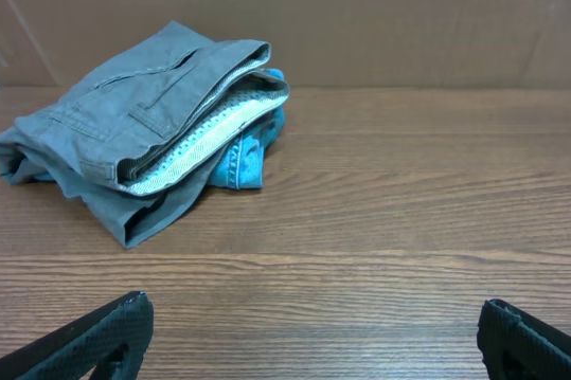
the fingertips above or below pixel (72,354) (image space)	Above.
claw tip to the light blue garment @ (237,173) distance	28.5 centimetres.
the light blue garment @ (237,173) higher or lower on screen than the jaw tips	Higher.
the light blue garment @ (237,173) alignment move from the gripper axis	8.5 centimetres to the left, 7.1 centimetres down.
